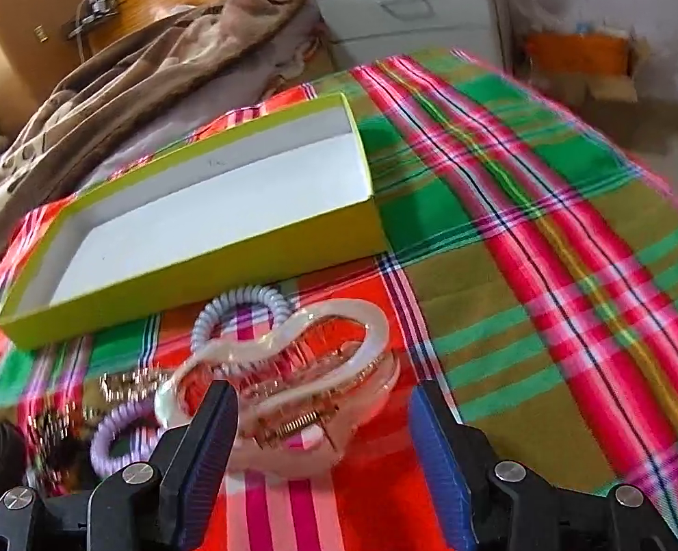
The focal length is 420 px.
Query: am i right that the spot at pixel (541, 303) is further from camera than the spot at pixel (590, 48)
A: No B: Yes
Result: A
Query: am i right that the spot at pixel (211, 75) is further from camera than the spot at pixel (286, 50)
A: Yes B: No
Result: B
Query: am i right that the spot at pixel (195, 435) is further from camera than the spot at pixel (407, 101)
A: No B: Yes
Result: A
